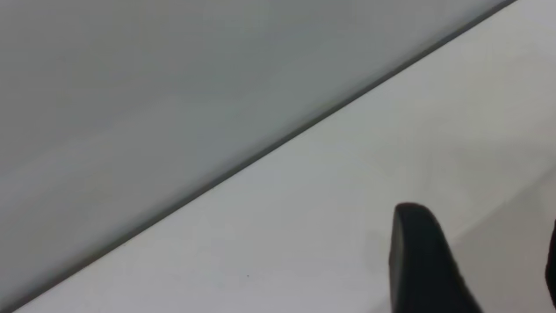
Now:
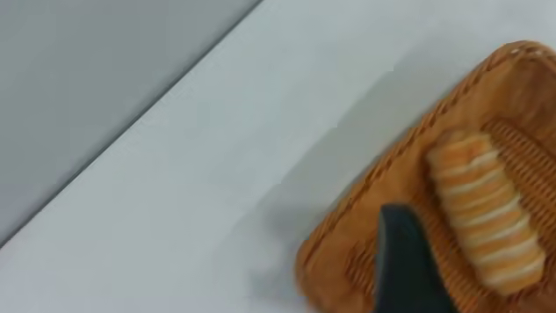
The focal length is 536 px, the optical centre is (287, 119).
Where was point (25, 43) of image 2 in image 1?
[154, 9]
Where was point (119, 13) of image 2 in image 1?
[268, 26]
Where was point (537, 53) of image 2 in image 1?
out of view
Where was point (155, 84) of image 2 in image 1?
[241, 155]
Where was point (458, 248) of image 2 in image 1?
out of view
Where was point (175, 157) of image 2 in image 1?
[258, 262]
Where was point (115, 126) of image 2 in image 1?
[170, 200]
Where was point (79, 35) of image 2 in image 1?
[215, 34]
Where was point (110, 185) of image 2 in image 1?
[149, 285]
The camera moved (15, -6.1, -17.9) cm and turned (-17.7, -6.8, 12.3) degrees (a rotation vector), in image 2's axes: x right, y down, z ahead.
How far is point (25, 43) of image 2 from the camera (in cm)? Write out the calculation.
Match in image 1: (154, 9)
Lens distortion: small
Corrected for the turn = (154, 9) rotated by (17.7, 6.8, -12.3) degrees = (168, -146)
Shift in y = -146 - 43 = -189 px
Pixels from centre = -146 - 119 = -265 px
Depth = (focal length * move down - pixels from centre * move ahead) / shift = (536 * (-6.1) - (-265) * (-17.9)) / (-189) = (-3269.6 - 4743.5) / (-189) = -8013.1 / (-189) = 42.4 cm
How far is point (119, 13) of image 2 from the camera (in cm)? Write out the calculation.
Match in image 1: (268, 26)
Lens distortion: small
Corrected for the turn = (268, 26) rotated by (17.7, 6.8, -12.3) degrees = (292, -159)
Shift in x = 292 - 119 = 173 px
Pixels from centre = 292 - 287 = 5 px
Depth = (focal length * move right - pixels from centre * move ahead) / shift = (536 * 15 - 5 * (-17.9)) / 173 = (8040 - (-89.5)) / 173 = 8129.5 / 173 = 47.0 cm
